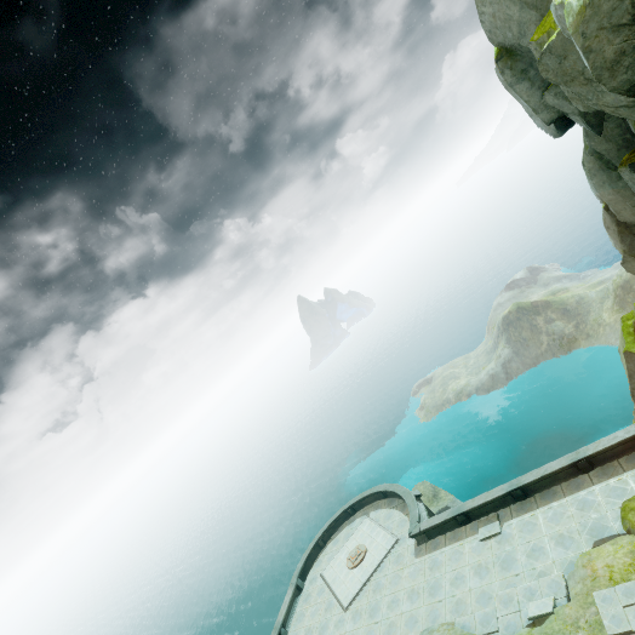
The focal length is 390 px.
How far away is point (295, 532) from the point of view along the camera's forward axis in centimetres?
7616

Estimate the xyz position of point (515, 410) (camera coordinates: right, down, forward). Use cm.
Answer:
(2631, 1242, 5117)

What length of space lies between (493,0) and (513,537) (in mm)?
22774

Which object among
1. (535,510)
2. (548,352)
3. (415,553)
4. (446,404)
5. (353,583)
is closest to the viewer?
(535,510)

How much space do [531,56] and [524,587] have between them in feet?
68.7

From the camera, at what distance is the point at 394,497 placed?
30904 millimetres

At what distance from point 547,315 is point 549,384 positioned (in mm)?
9326

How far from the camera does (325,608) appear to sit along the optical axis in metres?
26.0

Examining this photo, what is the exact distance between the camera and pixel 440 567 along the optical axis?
21.7 meters

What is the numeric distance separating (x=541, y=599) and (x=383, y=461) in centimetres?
5178

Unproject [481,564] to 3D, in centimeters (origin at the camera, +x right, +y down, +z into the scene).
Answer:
(863, 1297, 1991)

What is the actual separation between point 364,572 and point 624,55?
29.4 m

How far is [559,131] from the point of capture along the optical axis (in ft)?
43.8

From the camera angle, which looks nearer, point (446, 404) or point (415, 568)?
point (415, 568)

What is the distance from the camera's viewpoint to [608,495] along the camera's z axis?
17986 millimetres

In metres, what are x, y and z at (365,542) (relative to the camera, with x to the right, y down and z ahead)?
(3.65, 17.06, 28.71)

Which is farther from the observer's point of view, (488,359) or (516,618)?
(488,359)

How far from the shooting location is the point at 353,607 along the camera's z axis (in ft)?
79.2

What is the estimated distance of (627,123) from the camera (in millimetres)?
11284

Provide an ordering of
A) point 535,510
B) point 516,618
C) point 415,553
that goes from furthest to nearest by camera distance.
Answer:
point 415,553, point 535,510, point 516,618

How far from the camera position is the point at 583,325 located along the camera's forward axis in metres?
48.6

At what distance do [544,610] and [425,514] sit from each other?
1137 centimetres

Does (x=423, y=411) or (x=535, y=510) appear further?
(x=423, y=411)
